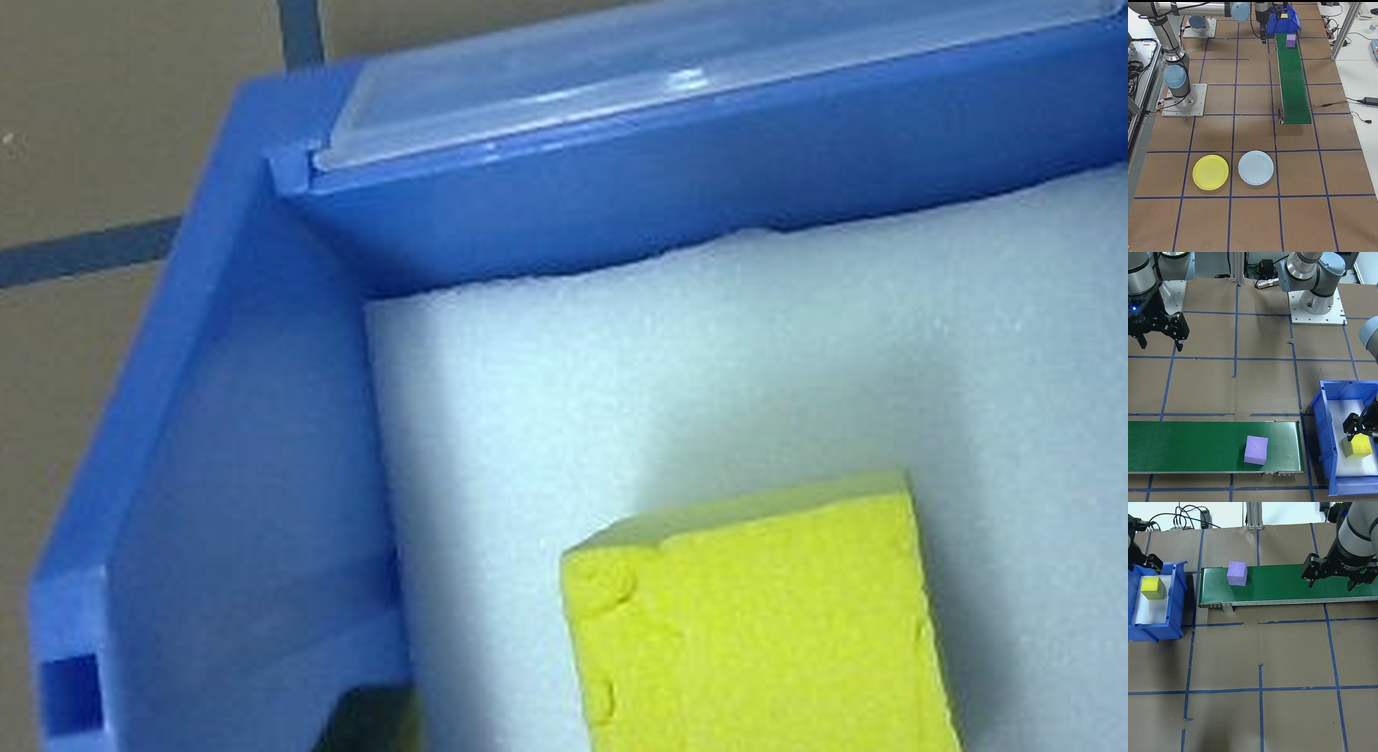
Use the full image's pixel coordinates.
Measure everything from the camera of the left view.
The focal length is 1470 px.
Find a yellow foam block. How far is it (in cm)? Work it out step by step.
Pixel: (767, 702)
Edges: (589, 728), (941, 674)
Span in the image = √((941 − 589)² + (728 − 674)²) = 356 px
Actual span ≈ 5.8 cm
Depth = focal length × actual span / span in the image = 1470 × 5.8 / 356 = 23.9 cm
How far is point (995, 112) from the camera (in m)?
0.288
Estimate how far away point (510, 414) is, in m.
0.308
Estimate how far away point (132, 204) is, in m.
0.357
